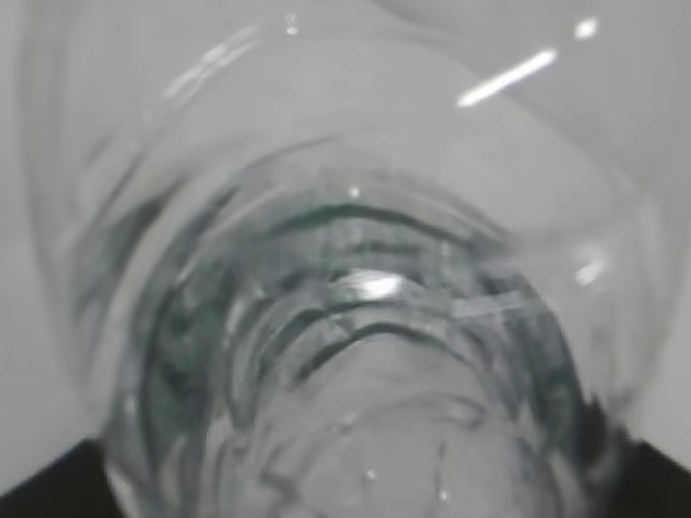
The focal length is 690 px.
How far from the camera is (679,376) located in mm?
340

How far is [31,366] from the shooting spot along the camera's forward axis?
20.8 centimetres

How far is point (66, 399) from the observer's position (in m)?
0.206

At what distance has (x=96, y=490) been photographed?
76 mm

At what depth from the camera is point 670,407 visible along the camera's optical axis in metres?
0.321

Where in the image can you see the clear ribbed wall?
(356, 321)

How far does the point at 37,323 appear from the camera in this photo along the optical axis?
21.8cm

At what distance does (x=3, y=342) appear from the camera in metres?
0.210

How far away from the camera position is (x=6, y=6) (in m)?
0.320

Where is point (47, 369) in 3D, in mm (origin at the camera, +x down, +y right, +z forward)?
(32, -88, 209)

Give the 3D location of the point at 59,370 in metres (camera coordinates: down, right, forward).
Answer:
(0.033, -0.084, 0.211)
